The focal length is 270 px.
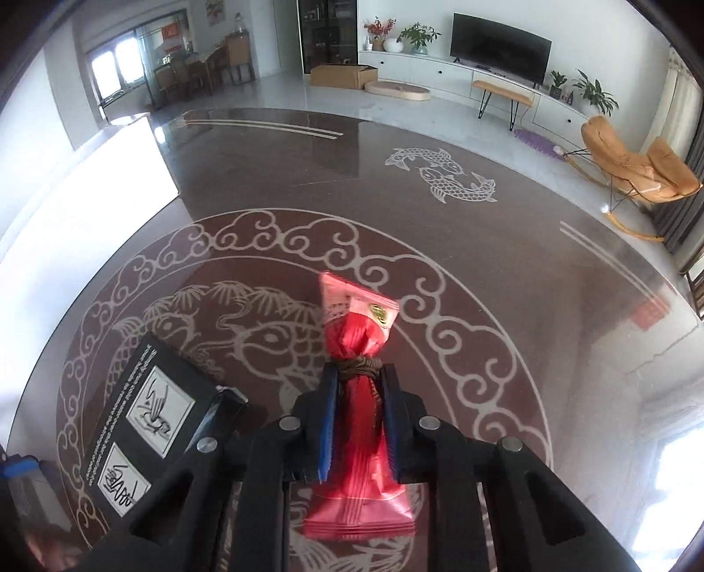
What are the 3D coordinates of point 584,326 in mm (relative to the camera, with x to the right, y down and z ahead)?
(162, 17, 139)

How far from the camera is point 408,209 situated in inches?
7.71

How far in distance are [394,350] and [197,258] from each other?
155 millimetres

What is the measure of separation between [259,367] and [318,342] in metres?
0.03

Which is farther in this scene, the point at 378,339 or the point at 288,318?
the point at 288,318

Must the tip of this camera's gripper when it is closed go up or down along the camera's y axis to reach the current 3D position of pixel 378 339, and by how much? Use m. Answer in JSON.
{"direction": "up", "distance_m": 0.020}

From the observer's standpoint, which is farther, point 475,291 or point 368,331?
point 475,291

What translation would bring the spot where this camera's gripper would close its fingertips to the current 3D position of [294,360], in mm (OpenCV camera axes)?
(-32, -7, 5)

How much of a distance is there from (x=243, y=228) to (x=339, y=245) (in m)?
0.08

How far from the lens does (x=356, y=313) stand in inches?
4.75

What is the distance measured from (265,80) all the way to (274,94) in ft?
3.79

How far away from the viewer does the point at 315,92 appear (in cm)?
203.3

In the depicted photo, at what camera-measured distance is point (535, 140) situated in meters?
1.44

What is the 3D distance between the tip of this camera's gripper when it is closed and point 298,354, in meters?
0.03

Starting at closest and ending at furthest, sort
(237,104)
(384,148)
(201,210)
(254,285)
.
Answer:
(254,285) < (201,210) < (384,148) < (237,104)

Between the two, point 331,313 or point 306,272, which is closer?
point 331,313

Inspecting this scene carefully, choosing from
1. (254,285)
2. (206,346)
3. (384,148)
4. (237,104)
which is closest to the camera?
(206,346)

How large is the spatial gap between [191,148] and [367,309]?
0.39 m

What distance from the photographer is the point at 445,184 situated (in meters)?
0.22

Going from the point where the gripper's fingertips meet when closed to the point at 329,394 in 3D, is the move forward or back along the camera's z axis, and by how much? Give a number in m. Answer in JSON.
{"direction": "back", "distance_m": 0.035}

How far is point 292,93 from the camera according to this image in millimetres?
2075

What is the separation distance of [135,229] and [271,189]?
0.14m

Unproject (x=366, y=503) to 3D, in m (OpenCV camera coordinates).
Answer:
(0.004, 0.066, 0.071)

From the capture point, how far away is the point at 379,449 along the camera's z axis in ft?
0.28

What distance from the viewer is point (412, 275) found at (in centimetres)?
16.2

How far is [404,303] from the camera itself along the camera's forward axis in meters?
0.15

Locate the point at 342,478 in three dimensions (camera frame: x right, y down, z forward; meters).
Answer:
(-0.004, 0.060, 0.078)
